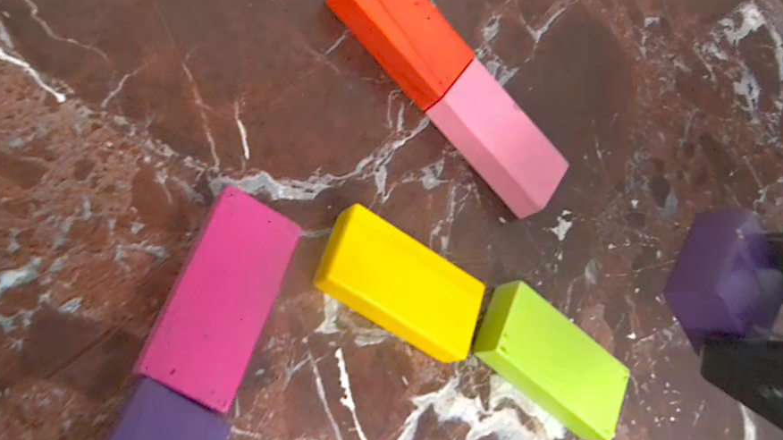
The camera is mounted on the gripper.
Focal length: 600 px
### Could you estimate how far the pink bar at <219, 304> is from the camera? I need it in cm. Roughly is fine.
18 cm or so.

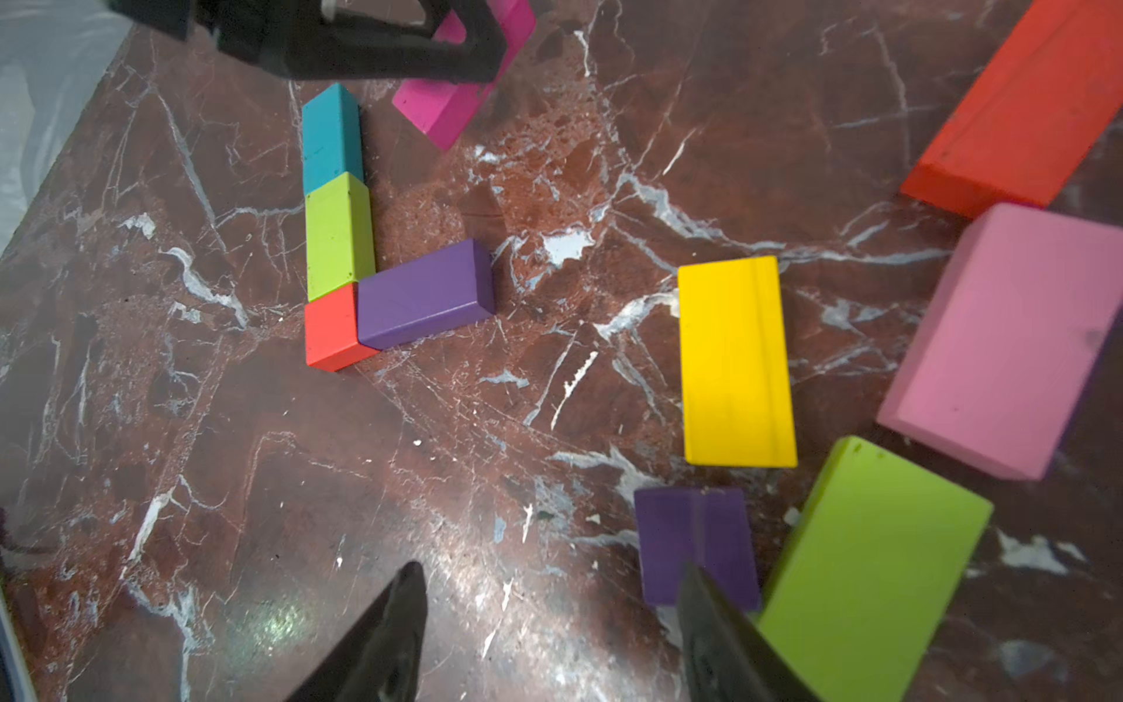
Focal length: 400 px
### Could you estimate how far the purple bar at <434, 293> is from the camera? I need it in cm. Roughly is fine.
16 cm or so.

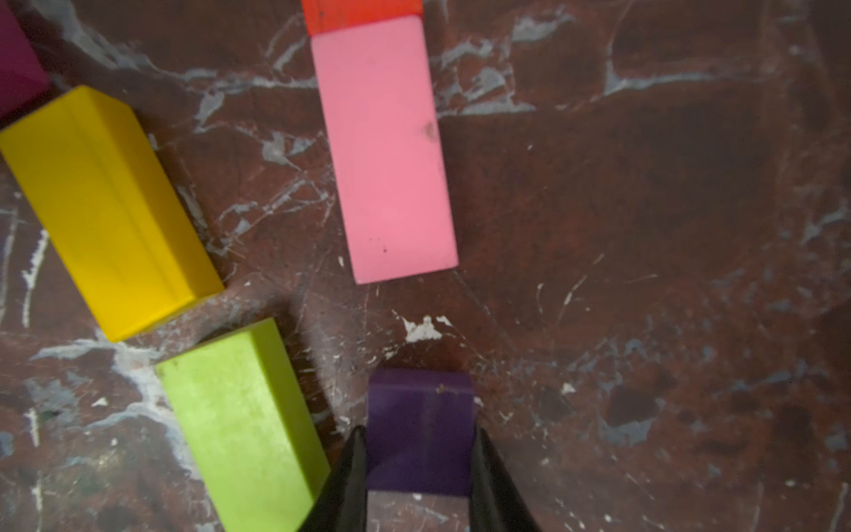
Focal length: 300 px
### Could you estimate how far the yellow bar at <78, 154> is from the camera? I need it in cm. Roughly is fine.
8 cm or so.

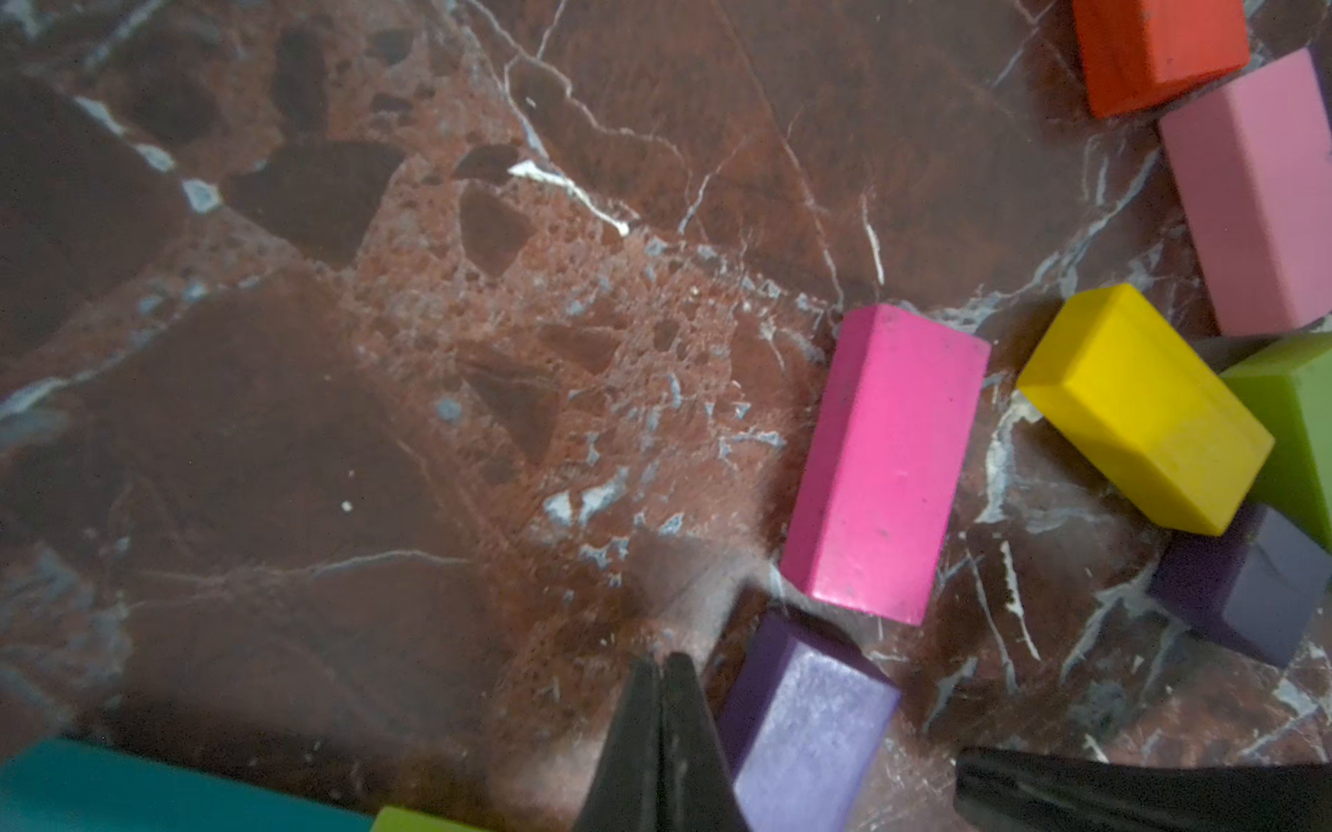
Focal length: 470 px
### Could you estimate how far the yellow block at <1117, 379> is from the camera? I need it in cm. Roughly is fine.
11 cm or so.

